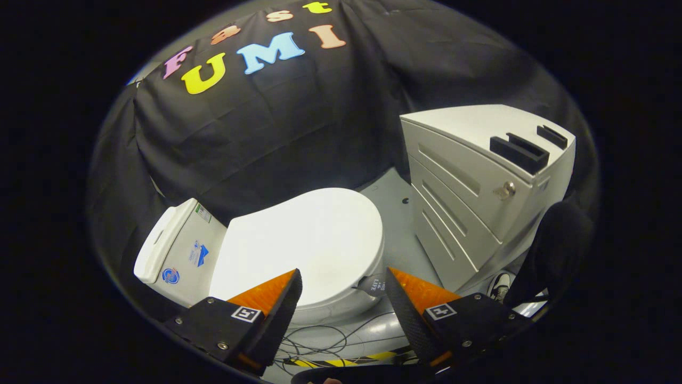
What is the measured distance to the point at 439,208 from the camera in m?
0.374

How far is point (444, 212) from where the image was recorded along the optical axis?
35.0 cm

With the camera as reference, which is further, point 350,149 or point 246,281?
point 350,149

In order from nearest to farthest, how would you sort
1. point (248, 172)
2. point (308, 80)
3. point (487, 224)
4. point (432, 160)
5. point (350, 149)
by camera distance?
point (487, 224), point (432, 160), point (308, 80), point (248, 172), point (350, 149)

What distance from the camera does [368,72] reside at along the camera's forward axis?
78.8 centimetres

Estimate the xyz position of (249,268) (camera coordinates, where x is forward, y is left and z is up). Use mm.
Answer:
(291, 196, -162)

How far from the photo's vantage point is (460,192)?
0.852 ft

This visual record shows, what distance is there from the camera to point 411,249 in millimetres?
696

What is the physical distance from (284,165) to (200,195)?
610mm

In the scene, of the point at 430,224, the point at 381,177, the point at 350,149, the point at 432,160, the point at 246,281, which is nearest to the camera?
the point at 246,281

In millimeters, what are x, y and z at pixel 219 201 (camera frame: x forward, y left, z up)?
(894, 793, -15)

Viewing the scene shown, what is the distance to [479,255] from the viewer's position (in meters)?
0.232

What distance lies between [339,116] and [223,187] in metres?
0.839

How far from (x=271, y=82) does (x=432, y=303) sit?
108.4 centimetres

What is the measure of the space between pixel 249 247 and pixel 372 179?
1.005 metres

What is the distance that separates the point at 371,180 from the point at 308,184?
17.34 inches

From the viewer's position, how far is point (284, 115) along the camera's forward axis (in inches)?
31.36

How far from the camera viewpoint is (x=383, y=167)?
1.205 metres

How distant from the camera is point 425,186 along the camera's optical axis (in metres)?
0.424

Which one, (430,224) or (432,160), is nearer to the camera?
(432,160)

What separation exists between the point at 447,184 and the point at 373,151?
2.852 ft

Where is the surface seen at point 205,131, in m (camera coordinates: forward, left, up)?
(0.672, 0.788, 0.438)

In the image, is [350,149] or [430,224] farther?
[350,149]
